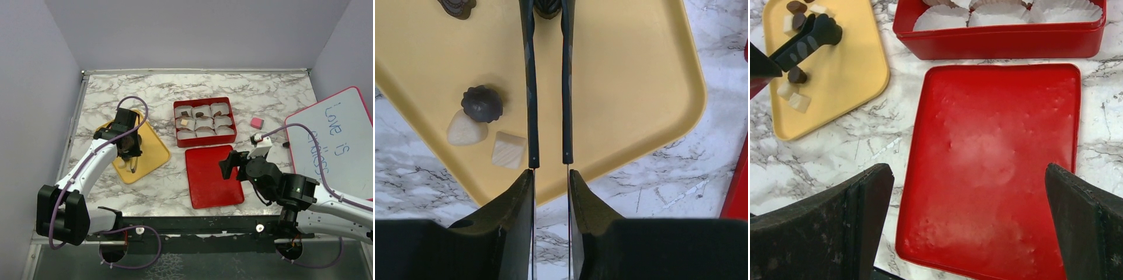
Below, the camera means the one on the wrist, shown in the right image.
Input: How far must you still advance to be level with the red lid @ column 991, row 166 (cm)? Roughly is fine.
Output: 10 centimeters.
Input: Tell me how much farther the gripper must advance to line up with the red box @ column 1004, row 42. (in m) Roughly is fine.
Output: 0.20 meters.
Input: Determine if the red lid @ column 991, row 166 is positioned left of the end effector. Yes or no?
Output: No.
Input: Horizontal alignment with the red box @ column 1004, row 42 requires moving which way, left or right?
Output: Right.
